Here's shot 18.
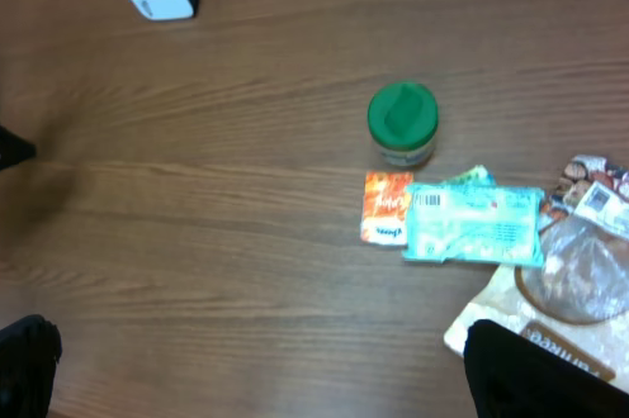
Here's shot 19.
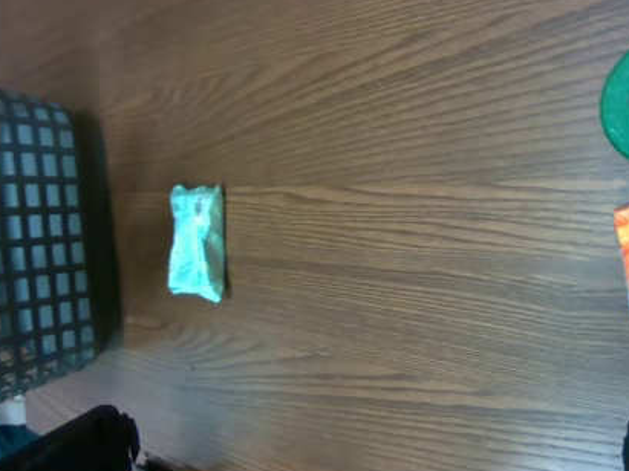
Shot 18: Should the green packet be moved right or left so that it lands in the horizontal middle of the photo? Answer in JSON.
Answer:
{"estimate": "left"}
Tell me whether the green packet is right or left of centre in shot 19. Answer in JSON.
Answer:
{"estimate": "left"}
